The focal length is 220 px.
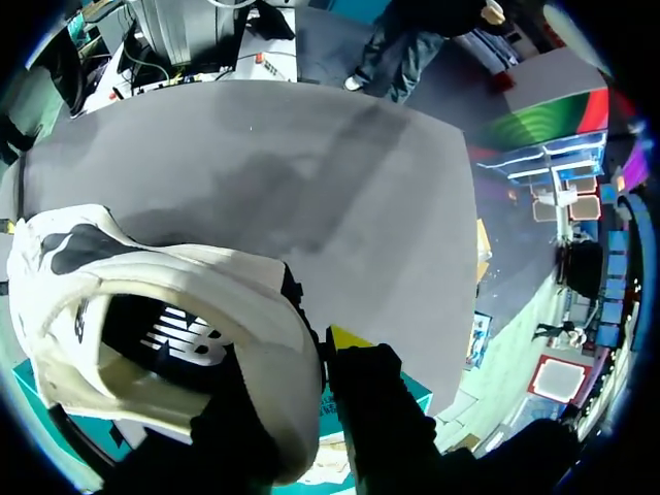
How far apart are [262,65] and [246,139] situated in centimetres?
46.6

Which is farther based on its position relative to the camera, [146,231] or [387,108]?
[387,108]

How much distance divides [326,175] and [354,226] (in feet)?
0.342

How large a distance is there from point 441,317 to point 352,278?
0.298 meters

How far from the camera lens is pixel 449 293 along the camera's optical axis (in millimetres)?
490

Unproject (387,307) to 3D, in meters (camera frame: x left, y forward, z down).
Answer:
(-0.135, 0.422, 0.125)

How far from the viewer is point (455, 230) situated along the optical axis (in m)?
0.493

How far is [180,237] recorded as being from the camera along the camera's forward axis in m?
0.297

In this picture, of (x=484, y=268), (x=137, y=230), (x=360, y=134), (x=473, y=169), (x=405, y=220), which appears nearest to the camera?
(x=137, y=230)

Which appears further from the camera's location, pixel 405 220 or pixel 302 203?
pixel 405 220

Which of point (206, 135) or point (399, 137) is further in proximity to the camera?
point (399, 137)

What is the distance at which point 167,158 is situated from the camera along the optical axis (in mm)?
283

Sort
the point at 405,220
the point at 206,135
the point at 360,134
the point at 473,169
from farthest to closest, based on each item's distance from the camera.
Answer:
the point at 473,169 > the point at 405,220 > the point at 360,134 > the point at 206,135

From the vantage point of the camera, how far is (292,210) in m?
0.357

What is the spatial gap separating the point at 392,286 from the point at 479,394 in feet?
11.128

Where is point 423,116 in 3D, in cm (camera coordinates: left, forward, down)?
(-27.2, 46.1, -34.9)

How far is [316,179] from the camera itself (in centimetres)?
36.9

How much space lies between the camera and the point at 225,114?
31.2cm

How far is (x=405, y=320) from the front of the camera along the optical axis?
44.0cm

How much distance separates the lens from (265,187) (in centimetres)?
34.1

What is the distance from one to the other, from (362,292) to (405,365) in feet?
0.806

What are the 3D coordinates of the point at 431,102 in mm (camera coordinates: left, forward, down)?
(-1042, 1537, -1364)

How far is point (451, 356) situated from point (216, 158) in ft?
2.520
